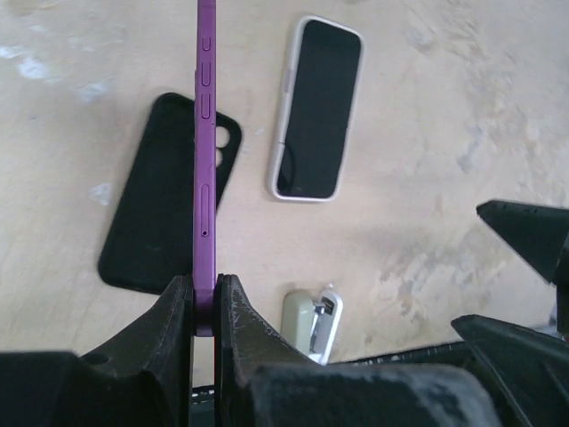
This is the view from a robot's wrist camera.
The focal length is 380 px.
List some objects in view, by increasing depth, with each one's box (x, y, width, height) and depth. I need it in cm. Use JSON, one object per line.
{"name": "black phone case", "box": [98, 93, 144, 201], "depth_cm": 30.0}
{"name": "white smartphone", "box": [268, 15, 95, 187], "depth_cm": 32.0}

